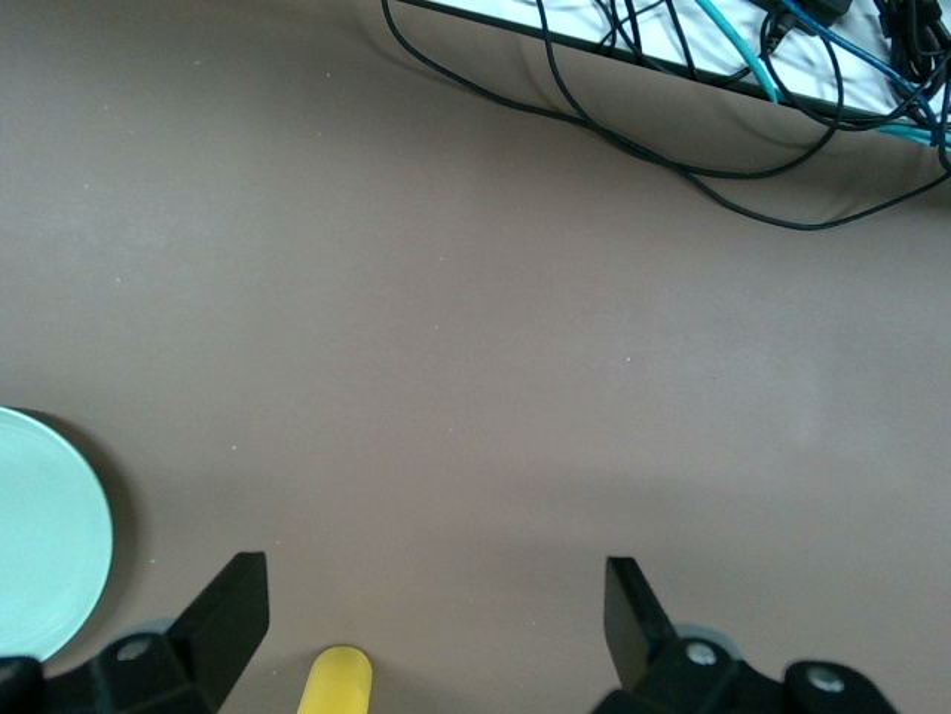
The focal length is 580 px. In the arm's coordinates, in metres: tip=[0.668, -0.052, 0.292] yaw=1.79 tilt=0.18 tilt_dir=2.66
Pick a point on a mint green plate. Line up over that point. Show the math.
Mint green plate: pixel (54, 509)
Where the gripper would land: (419, 445)
Gap right in the picture ≈ -0.265 m
Gap up in the picture ≈ -0.038 m
Picture right, in the arm's axes = (cos(yaw), sin(yaw)) = (cos(1.79), sin(1.79)) = (-0.217, 0.976)
Picture up, in the arm's axes = (-sin(yaw), cos(yaw)) = (-0.976, -0.217)
Move = gap right · picture right + gap up · picture up = -0.265 · (-0.217, 0.976) + (-0.038) · (-0.976, -0.217) = (0.095, -0.250) m
Target = tip + move = (0.668, -0.052) + (0.095, -0.250) = (0.763, -0.302) m
Distance to move = √(0.095² + (-0.250)²) = 0.267 m
Lined up before the move (within 0.02 m)? 0.267 ≥ 0.02, so no
